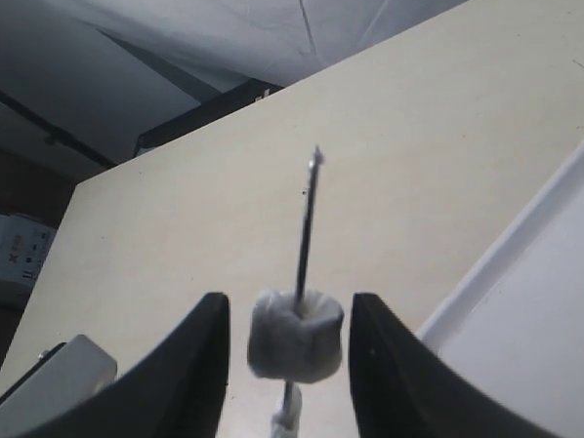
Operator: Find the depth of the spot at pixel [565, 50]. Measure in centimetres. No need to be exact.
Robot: 38 centimetres
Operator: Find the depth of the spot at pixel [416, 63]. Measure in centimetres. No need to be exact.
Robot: 49 centimetres
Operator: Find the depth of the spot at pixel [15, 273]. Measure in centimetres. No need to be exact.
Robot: 160 centimetres
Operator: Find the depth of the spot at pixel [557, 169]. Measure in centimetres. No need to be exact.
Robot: 35 centimetres
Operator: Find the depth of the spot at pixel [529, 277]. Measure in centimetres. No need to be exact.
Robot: 33 centimetres
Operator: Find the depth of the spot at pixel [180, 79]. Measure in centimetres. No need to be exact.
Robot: 121 centimetres
